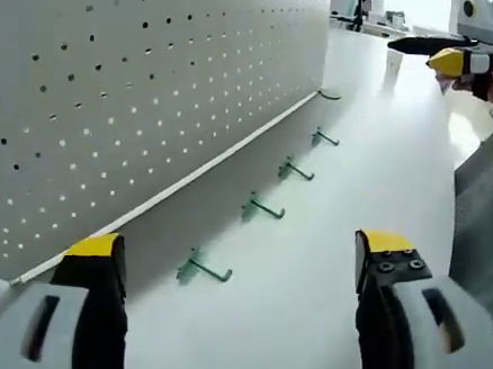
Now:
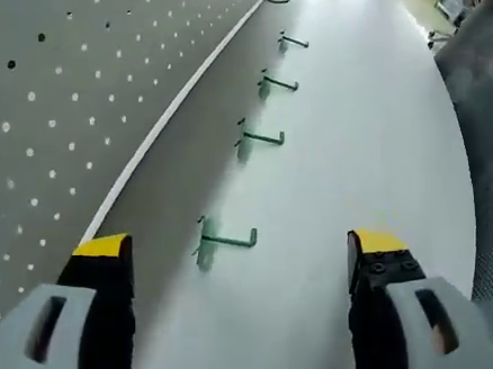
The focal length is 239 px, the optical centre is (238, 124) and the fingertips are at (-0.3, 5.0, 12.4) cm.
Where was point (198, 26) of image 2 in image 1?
[248, 108]
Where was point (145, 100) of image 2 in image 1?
[172, 162]
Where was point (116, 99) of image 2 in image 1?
[148, 155]
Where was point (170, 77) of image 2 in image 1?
[200, 149]
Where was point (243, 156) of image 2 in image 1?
[246, 218]
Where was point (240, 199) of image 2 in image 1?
[231, 247]
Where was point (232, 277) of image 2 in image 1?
[200, 296]
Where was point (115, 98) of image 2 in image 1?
[148, 153]
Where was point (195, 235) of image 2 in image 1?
[184, 257]
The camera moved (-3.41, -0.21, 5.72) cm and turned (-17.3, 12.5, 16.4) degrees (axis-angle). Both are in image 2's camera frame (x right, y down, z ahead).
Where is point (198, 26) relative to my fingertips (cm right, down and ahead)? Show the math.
Same point in image 1: (248, 108)
Lens distortion: too large to triangulate
Depth: about 27.2 cm
Right of the camera: about -4.8 cm
Down from the camera: about -12.1 cm
Offset = (right, down, depth) - fingertips = (-4.8, -12.1, 27.2) - (-0.3, 5.0, 12.4) = (-4.5, -17.1, 14.8) cm
Between the fingers? no
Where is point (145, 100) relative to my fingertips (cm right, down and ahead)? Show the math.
Same point in image 1: (172, 162)
Lens distortion: too large to triangulate
Depth: about 21.7 cm
Right of the camera: about -8.9 cm
Down from the camera: about -2.3 cm
Offset = (right, down, depth) - fingertips = (-8.9, -2.3, 21.7) - (-0.3, 5.0, 12.4) = (-8.6, -7.3, 9.3) cm
Between the fingers? no
